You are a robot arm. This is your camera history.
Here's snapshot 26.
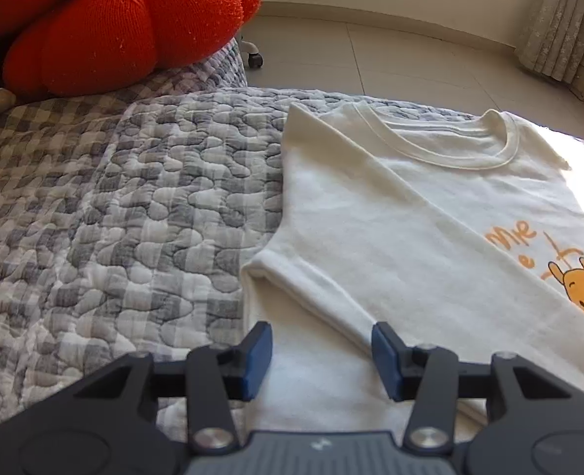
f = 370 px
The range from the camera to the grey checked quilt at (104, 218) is 21.7 cm.
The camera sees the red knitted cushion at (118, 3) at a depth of 28.1 cm.
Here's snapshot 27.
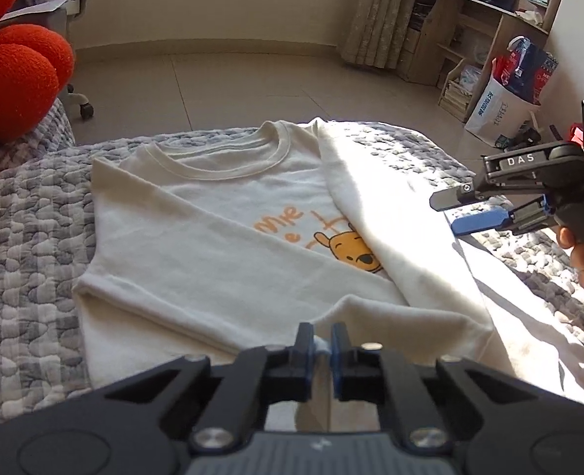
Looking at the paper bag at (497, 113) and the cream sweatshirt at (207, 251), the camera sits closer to the cream sweatshirt.
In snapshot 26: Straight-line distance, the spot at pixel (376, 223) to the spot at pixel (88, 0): 36.2 cm.
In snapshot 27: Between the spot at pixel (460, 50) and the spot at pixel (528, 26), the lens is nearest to the spot at pixel (528, 26).
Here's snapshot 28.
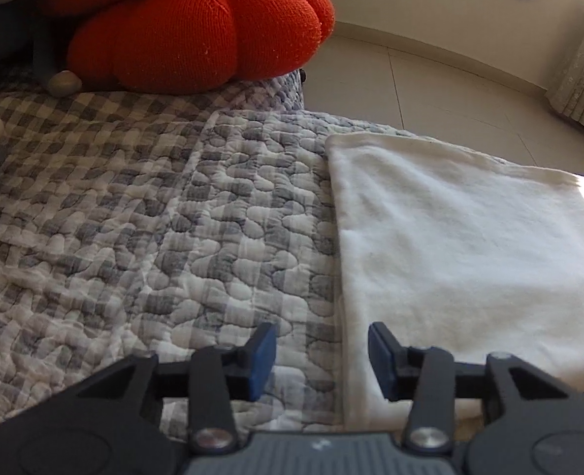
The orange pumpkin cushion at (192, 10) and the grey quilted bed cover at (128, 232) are 22.8 cm apart.
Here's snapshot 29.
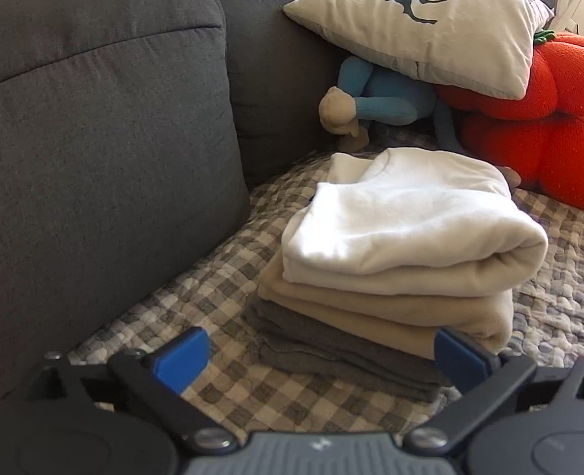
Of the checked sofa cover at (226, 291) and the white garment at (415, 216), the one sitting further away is the checked sofa cover.
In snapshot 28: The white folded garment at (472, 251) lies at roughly 23.0 cm from the camera.
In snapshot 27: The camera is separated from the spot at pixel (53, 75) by 37.6 cm.
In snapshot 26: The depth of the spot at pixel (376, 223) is 21.4 cm.
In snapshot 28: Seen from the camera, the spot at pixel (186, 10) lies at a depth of 30.3 cm.
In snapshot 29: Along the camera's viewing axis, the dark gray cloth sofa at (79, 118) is 28.8 cm out.
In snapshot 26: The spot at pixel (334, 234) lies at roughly 20.6 cm from the camera.
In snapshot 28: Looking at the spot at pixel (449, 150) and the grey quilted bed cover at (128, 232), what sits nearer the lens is the grey quilted bed cover at (128, 232).
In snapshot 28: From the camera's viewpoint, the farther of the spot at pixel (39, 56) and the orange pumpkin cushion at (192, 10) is the spot at pixel (39, 56).
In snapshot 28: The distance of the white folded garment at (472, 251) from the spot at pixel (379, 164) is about 9.8 cm.
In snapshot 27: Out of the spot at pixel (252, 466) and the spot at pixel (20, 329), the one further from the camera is the spot at pixel (20, 329).
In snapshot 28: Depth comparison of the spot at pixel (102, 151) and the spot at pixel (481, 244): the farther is the spot at pixel (102, 151).
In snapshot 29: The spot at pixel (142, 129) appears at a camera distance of 33.3 cm.
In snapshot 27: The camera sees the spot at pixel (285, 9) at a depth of 198.4 cm.
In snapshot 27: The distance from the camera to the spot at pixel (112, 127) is 122.1 cm.
